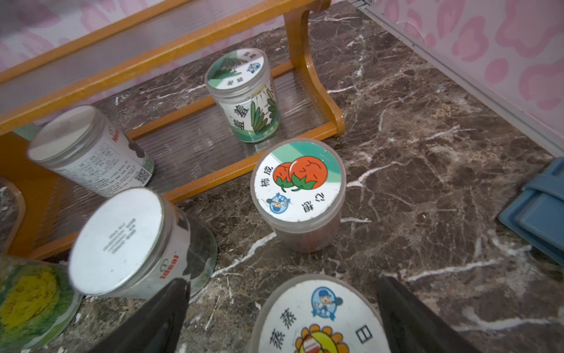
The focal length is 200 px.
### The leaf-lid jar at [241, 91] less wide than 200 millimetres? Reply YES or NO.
YES

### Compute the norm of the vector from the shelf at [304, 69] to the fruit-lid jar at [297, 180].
Somewhere around 21.7 centimetres.

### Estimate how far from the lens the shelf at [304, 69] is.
31.6 centimetres from the camera.

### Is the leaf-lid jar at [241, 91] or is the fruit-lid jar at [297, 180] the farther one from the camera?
The leaf-lid jar is deeper.

